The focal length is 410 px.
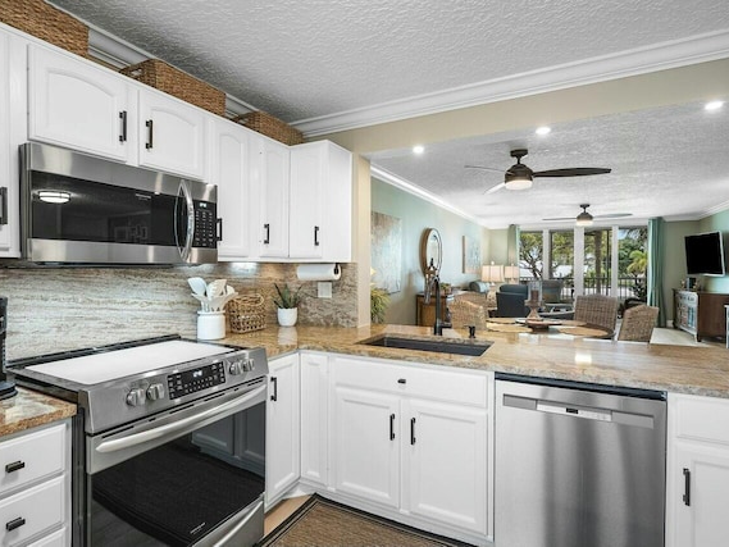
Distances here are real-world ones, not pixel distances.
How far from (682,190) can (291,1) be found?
661cm

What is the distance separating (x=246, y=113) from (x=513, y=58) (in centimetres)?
175

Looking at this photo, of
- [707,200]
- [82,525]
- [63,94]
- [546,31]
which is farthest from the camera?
[707,200]

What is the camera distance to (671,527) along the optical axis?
5.37 feet

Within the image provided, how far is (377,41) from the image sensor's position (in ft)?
6.84

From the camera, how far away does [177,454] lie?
1.65 meters

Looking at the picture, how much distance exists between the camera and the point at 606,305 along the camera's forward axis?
189 inches

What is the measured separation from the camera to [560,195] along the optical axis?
21.1 ft

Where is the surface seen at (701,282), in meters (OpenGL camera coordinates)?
(6.96, -0.18, -8.34)

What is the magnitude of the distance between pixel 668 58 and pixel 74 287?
322cm

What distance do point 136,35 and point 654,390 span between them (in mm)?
2910

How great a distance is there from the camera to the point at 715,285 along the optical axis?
7796 mm

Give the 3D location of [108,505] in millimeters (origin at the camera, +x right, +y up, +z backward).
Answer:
(-882, -799, -1427)

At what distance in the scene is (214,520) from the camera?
1816mm

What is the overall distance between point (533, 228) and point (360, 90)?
888 centimetres

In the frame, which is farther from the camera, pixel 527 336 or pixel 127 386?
pixel 527 336

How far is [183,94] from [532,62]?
6.26 feet

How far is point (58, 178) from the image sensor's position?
159cm

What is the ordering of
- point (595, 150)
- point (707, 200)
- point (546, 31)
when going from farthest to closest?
point (707, 200), point (595, 150), point (546, 31)

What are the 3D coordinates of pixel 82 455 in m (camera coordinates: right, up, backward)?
(-0.94, -0.61, -1.39)

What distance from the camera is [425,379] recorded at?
2.11 metres

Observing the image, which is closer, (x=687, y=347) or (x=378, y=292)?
(x=687, y=347)

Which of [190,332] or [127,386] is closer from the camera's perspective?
[127,386]
